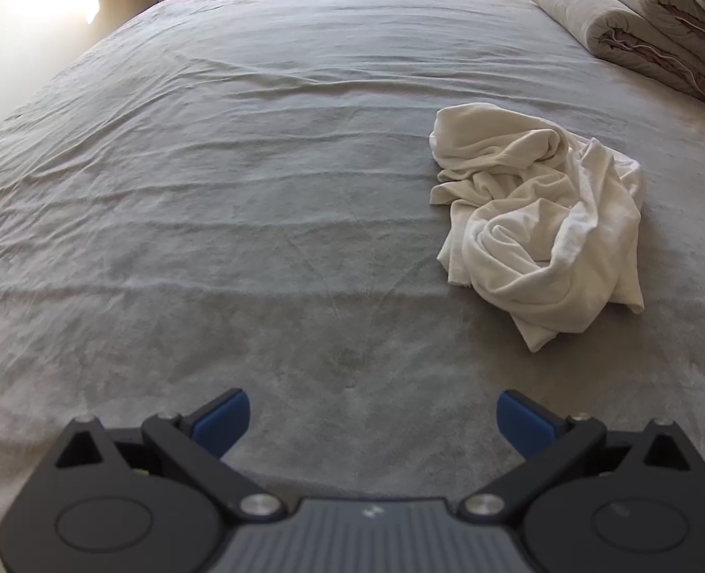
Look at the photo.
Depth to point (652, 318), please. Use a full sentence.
Along the camera's viewing axis, point (652, 318) is 20.1 centimetres out.

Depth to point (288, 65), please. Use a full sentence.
Along the camera's viewing axis, point (288, 65) is 47.0 centimetres out.

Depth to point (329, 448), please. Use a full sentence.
Along the camera's viewing axis, point (329, 448) is 17.0 centimetres out.

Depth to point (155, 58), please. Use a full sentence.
Along the camera's viewing axis, point (155, 58) is 61.1 centimetres out.

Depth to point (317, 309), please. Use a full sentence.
Along the camera's viewing axis, point (317, 309) is 22.1 centimetres out.

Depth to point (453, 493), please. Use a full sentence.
Along the camera's viewing axis, point (453, 493) is 15.4 centimetres out.

